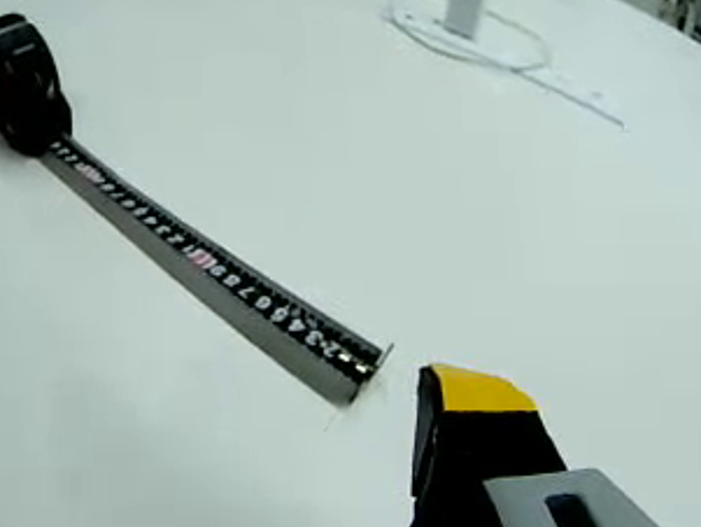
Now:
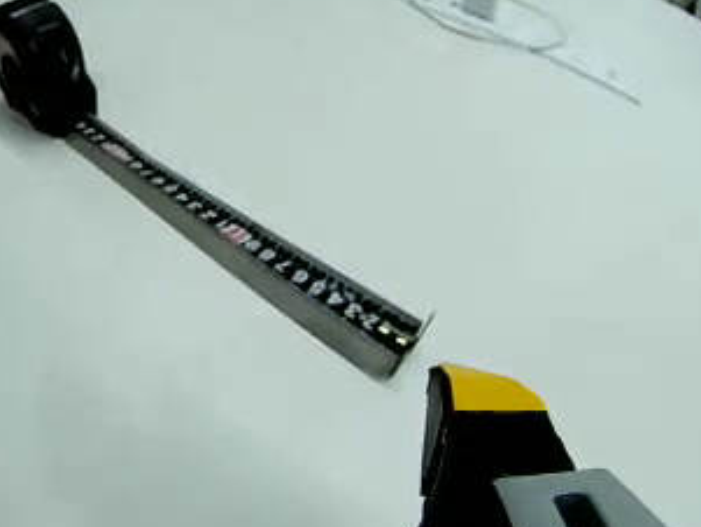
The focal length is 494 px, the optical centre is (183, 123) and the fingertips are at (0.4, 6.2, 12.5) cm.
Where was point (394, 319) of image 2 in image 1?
[354, 347]
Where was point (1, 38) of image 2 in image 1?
out of view
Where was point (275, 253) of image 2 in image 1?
[240, 278]
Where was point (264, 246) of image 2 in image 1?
[229, 271]
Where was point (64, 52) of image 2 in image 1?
[38, 74]
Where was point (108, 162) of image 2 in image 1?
[81, 183]
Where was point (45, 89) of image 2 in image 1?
[20, 110]
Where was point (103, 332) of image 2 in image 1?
[72, 351]
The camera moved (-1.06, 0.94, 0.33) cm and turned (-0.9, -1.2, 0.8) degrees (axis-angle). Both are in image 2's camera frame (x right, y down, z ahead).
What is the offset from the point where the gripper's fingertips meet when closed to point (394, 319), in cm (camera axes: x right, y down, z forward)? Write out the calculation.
Match in image 1: (354, 347)
Lens distortion: too large to triangulate
Depth by eye ≈ 19.1 cm
Right of the camera ≈ 9.3 cm
Down from the camera ≈ 8.6 cm
Offset = (right, down, depth) − fingertips = (9.3, 8.6, 19.1) − (0.4, 6.2, 12.5) = (8.9, 2.4, 6.6) cm
Between the fingers? no
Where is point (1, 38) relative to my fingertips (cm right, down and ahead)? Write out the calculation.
Match in image 1: out of view, so can't triangulate
Depth by eye ≈ 31.9 cm
Right of the camera ≈ -12.5 cm
Down from the camera ≈ -5.8 cm
Offset = (right, down, depth) − fingertips = (-12.5, -5.8, 31.9) − (0.4, 6.2, 12.5) = (-12.9, -12.0, 19.4) cm
Between the fingers? no
